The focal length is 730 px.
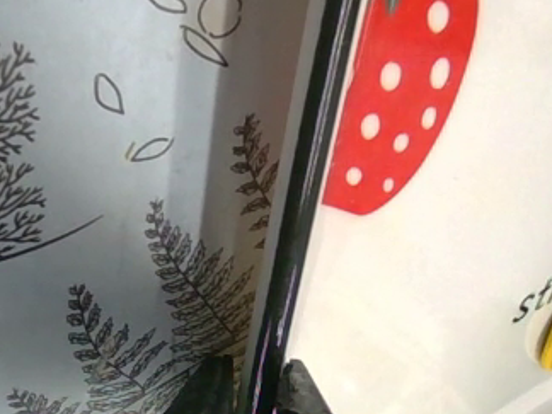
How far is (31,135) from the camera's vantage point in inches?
3.71

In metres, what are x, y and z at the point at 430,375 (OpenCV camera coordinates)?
(0.046, 0.051, 0.217)

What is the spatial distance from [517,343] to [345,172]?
0.459ft

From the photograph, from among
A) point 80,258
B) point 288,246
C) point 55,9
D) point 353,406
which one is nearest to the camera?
point 55,9

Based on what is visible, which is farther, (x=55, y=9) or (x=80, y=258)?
(x=80, y=258)

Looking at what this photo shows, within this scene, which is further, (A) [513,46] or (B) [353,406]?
(B) [353,406]

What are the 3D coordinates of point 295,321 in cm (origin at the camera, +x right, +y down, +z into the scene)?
(0.4, 2.4, 15.4)

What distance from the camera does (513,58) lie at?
155 millimetres

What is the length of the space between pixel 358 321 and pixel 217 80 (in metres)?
0.082

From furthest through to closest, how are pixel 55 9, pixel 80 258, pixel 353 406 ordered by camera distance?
pixel 353 406 > pixel 80 258 > pixel 55 9

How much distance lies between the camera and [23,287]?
4.14 inches

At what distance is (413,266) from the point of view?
174 mm

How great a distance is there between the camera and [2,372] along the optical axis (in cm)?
11.1

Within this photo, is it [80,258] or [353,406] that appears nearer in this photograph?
[80,258]

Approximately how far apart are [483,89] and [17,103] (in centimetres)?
9.8

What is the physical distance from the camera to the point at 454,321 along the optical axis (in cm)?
20.6

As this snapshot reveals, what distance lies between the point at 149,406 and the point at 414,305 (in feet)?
0.254

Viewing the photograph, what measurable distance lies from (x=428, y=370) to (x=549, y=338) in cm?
7.3

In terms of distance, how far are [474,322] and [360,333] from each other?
0.056 meters

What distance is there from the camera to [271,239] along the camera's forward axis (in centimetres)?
13.6

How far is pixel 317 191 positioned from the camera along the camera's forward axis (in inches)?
5.29

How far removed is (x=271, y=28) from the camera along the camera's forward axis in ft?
0.365

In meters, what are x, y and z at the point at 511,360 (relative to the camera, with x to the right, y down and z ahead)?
(0.082, 0.054, 0.254)
